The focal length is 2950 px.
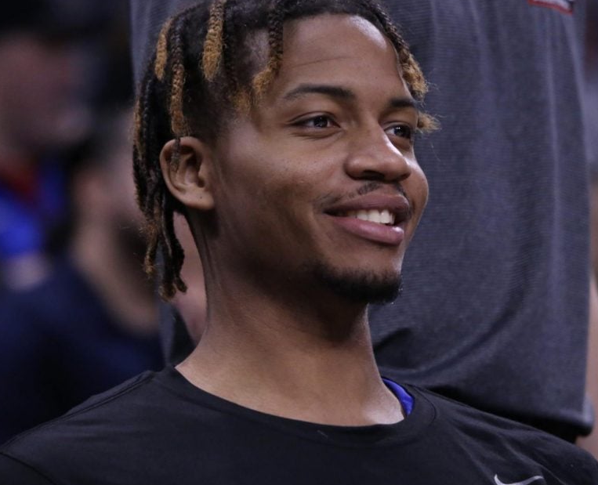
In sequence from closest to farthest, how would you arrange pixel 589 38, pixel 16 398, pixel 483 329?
1. pixel 483 329
2. pixel 16 398
3. pixel 589 38

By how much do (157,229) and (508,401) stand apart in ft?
2.14

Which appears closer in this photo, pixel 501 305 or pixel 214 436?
pixel 214 436

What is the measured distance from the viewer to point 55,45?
1075cm

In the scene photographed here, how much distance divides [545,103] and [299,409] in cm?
105

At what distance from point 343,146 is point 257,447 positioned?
55cm

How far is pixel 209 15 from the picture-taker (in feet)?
14.9

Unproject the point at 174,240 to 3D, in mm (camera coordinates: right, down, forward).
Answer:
(-201, -4, 4759)

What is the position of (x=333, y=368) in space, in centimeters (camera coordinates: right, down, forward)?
(5, 19, 438)

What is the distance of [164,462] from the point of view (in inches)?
154

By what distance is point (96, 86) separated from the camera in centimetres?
1221

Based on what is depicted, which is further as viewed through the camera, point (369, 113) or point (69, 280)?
point (69, 280)

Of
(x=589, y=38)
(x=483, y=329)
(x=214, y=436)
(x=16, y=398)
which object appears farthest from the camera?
(x=589, y=38)

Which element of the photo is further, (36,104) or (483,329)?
(36,104)

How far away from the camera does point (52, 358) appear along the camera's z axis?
8.03 meters

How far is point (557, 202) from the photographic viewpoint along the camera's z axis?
16.6ft

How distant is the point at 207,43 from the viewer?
4.46 metres

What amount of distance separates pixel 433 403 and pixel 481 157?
1.87ft

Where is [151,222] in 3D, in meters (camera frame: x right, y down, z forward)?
(-0.24, -0.03, 4.74)

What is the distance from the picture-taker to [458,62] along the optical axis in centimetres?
484

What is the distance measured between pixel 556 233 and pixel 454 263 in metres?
0.30

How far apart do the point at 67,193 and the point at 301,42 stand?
5650 millimetres

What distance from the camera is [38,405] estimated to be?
7901 mm
